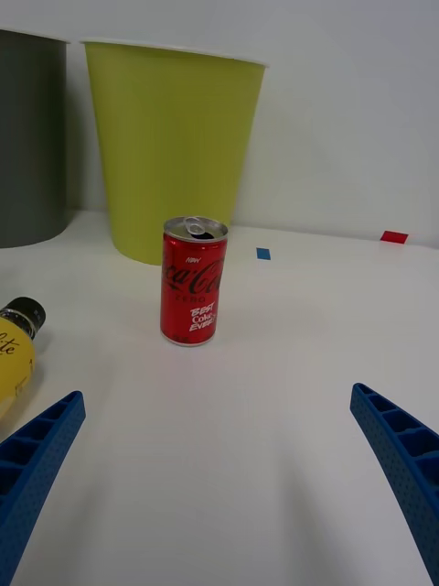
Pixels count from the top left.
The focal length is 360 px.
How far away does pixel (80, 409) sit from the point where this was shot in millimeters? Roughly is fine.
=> 138
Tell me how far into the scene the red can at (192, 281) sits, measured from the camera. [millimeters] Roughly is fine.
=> 285
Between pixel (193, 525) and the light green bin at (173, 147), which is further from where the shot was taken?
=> light green bin at (173, 147)
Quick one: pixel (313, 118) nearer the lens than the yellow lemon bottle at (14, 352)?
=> no
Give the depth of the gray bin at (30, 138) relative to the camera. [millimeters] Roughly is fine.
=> 398
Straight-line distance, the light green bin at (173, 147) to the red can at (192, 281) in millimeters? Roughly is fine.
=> 166
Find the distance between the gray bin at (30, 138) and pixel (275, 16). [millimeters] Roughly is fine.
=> 339
